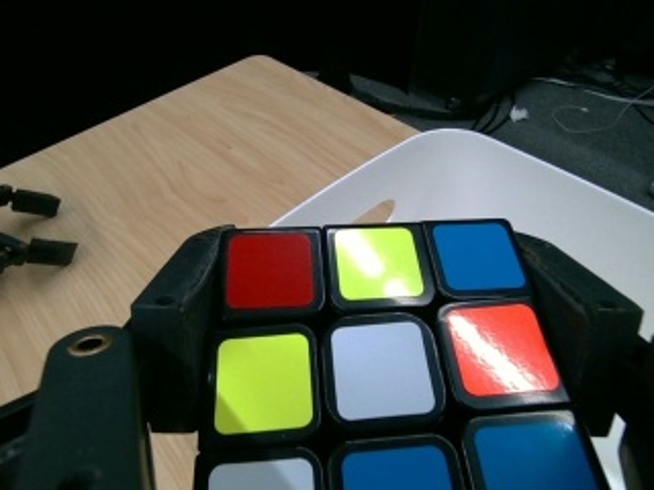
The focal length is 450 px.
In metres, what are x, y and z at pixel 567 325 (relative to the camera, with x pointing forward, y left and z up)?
(0.076, -0.041, -0.014)

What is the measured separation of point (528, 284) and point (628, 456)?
0.104 ft

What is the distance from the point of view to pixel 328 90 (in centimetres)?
61.0

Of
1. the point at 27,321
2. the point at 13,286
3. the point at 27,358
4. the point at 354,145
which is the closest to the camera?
the point at 27,358

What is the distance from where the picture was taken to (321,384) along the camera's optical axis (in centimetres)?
7.6

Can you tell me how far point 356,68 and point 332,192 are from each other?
4.892ft

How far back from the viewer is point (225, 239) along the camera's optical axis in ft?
0.306

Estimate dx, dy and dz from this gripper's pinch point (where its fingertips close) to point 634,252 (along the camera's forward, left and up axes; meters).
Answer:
(0.127, -0.158, 0.003)

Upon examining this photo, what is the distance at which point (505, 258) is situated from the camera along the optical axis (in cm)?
9.0

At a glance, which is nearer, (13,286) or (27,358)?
(27,358)

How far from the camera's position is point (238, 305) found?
3.29 inches

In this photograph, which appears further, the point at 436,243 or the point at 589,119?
the point at 589,119

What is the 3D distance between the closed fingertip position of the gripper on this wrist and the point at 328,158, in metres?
0.411

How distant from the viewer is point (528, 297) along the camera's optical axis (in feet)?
0.279

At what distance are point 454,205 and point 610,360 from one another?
25.5 centimetres

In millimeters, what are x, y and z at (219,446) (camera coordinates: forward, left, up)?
(69, 17, -31)

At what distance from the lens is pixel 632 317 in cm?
6.9

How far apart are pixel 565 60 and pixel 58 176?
204.9 cm

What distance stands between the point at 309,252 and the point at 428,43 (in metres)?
1.676

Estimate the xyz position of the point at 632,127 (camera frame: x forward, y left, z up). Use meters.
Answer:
(1.582, -1.099, 0.423)

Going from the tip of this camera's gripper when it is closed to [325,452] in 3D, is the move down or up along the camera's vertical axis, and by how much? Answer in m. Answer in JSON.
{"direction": "down", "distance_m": 0.027}

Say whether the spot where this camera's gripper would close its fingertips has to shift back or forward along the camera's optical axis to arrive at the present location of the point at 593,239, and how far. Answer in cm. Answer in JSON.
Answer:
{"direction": "forward", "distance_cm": 14.2}

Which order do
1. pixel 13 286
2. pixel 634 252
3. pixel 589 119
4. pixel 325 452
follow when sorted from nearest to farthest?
1. pixel 325 452
2. pixel 634 252
3. pixel 13 286
4. pixel 589 119

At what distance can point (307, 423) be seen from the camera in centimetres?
7.1

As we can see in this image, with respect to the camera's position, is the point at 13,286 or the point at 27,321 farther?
the point at 13,286

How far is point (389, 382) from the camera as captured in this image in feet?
0.246

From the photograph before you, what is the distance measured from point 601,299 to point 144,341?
7.5 cm
